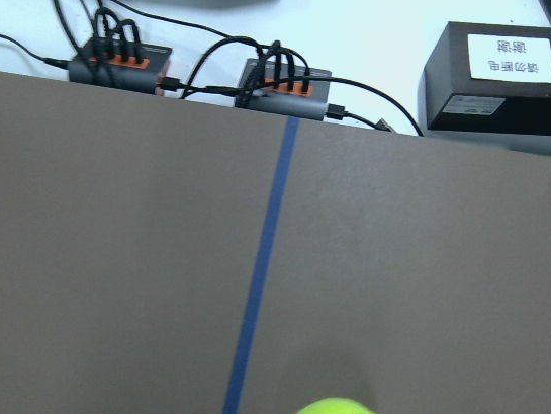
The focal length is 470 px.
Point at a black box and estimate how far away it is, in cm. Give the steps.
Location: (464, 102)
Endpoints: (508, 132), (513, 27)
Apparent size = sqrt((513 - 508)^2 + (132 - 27)^2) = 105 px
Physical size: about 10.1 cm
Distance from the camera = focal length * physical size / apparent size = 470 * 10.1 / 105 = 45.2 cm
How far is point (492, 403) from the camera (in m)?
0.33
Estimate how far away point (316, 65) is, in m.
0.52
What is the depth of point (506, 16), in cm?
53.9
